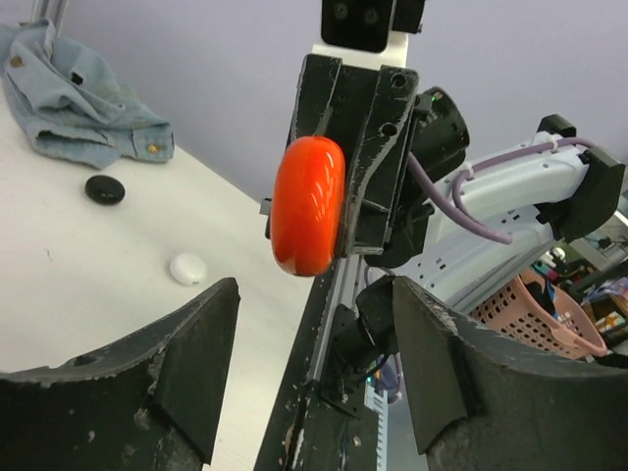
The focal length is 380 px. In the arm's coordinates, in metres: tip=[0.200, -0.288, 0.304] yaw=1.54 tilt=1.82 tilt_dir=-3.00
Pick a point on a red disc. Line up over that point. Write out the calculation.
Red disc: at (308, 196)
Spot straight below the gripper: (313, 284)
Offset right in the picture: about -0.025 m
Offset up in the picture: about -0.010 m (as if seen from straight overhead; perspective puts the point's pixel above the landing spot)
Picture right, in the arm's axes = (cos(yaw), sin(yaw)) = (cos(1.54), sin(1.54)) = (0.031, 1.000)
Picture up, in the arm's axes = (-sin(yaw), cos(yaw)) = (-1.000, 0.031)
Move = offset right * picture right + offset up * picture up = -0.025 * (0.031, 1.000) + (-0.010) * (-1.000, 0.031) = (0.009, -0.025) m
Target = tip + move = (0.200, -0.288) + (0.009, -0.025) = (0.209, -0.313) m
Length of the move = sqrt(0.009^2 + (-0.025)^2) = 0.027 m
Lined up already (within 0.02 m)? 0.027 >= 0.02, so no
